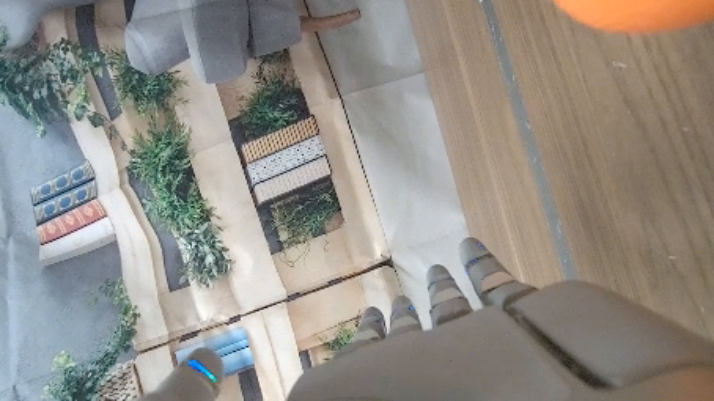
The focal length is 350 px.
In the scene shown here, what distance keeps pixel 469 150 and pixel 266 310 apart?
1.259ft

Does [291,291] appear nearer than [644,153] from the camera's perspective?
No

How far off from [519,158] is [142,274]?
595mm

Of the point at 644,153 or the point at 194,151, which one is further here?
the point at 194,151

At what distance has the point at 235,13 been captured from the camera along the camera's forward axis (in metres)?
0.630

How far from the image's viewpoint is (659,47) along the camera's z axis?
15.3cm

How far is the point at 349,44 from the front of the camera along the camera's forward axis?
62.1 centimetres

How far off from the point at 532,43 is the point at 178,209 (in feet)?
1.755

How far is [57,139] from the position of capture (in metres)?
0.622

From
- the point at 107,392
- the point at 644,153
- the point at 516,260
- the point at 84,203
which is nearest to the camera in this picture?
the point at 644,153

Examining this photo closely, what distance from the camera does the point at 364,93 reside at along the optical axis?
1.909ft

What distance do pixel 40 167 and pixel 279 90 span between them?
1.561 feet

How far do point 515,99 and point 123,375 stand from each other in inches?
25.74

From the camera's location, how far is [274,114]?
57.7 centimetres

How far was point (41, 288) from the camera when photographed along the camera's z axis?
1.886 feet

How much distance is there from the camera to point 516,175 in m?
0.312

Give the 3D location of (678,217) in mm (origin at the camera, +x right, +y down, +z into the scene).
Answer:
(139, 8, 157)

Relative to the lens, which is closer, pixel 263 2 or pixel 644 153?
pixel 644 153

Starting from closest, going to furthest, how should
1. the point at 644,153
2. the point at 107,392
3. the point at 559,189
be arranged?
the point at 644,153, the point at 559,189, the point at 107,392

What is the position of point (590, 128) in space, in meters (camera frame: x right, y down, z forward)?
(0.129, -0.035, 0.204)

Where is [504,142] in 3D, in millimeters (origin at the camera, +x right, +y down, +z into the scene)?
(129, -45, 322)

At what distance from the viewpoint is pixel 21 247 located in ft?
1.999

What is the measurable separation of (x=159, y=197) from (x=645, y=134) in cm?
61.7
